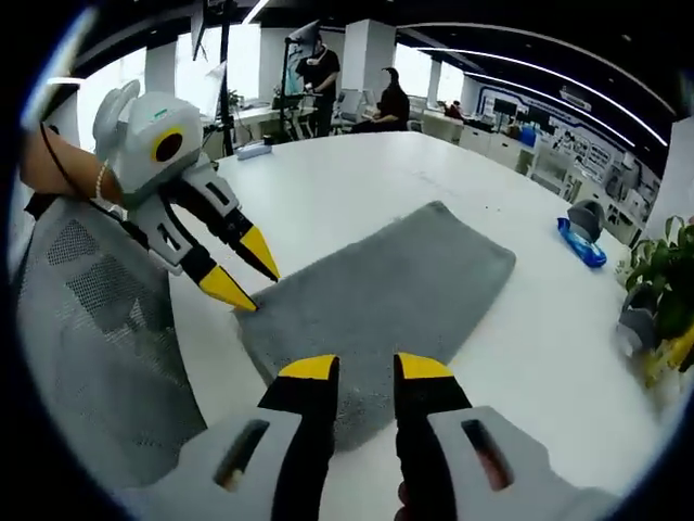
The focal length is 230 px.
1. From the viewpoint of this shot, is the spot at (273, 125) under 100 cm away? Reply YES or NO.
NO.
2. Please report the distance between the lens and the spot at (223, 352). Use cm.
17.7 cm.
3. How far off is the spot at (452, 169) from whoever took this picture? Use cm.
64.2 cm.
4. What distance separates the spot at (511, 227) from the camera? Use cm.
40.2 cm.
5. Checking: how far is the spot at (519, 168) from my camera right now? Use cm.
201.9 cm.
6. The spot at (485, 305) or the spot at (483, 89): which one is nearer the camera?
The spot at (485, 305).
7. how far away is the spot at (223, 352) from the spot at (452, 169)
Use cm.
72.1 cm.
